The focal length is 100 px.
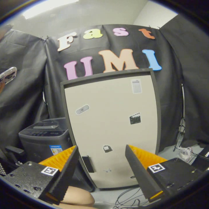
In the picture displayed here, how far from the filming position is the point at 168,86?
0.768m

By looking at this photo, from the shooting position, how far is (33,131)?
1.377ft

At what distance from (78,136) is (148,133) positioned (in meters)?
0.228

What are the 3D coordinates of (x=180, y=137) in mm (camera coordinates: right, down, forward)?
(957, 462, 839)

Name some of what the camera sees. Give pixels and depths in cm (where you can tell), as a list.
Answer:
- dark grey top-loading washing machine (45, 139): 33.3 cm
- beige cabinet (112, 128): 27.9 cm
- black box (208, 155)

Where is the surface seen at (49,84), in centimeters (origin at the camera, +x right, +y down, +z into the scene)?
(-58.4, -25.0, 87.6)

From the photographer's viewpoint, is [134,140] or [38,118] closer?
[134,140]

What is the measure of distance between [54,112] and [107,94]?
2.728 feet

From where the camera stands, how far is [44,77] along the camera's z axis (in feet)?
2.905

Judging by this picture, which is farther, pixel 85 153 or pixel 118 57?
pixel 118 57

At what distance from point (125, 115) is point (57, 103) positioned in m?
0.823

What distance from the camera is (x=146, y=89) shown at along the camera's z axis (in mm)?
269

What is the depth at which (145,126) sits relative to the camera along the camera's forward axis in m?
0.271

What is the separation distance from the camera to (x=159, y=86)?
777mm

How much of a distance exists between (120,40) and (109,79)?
85.4 centimetres

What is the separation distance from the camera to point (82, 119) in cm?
28.5

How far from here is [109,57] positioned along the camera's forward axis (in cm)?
78.9
